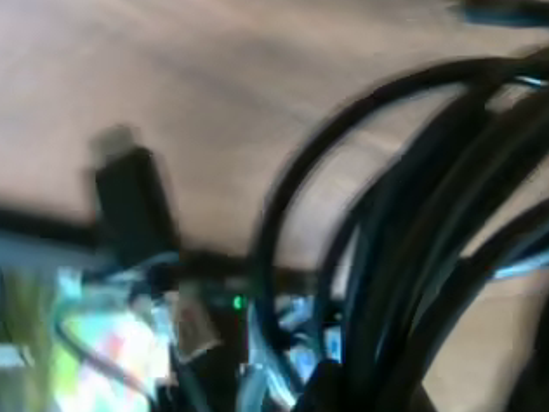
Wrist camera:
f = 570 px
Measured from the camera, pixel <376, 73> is 19.9 centimetres away.
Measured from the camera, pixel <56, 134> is 24.7 centimetres away.
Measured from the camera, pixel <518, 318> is 82.0 centimetres away.
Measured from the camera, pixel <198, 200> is 33.4 centimetres away.
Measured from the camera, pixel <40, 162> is 27.5 centimetres away.
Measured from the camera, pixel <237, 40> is 18.2 centimetres away.
